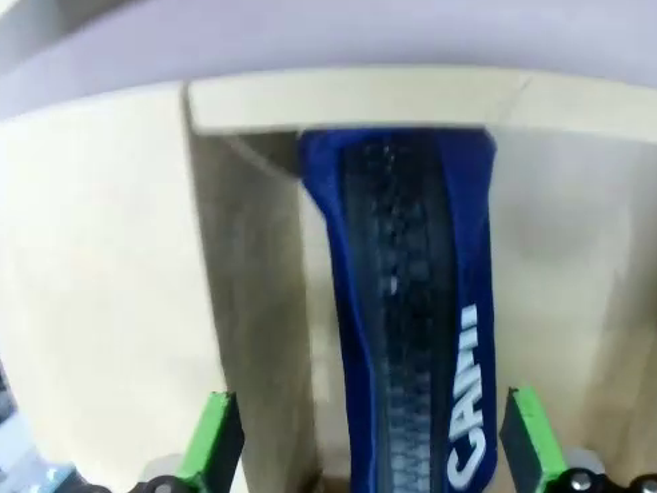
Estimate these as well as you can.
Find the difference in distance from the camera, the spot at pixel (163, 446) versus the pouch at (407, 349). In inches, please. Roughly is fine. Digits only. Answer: 3
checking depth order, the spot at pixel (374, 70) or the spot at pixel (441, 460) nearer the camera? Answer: spot at pixel (374, 70)
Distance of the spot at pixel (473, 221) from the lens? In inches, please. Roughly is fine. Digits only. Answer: 5
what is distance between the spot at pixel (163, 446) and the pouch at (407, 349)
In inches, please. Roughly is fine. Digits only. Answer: 5
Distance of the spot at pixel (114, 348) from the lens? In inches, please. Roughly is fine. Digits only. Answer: 8
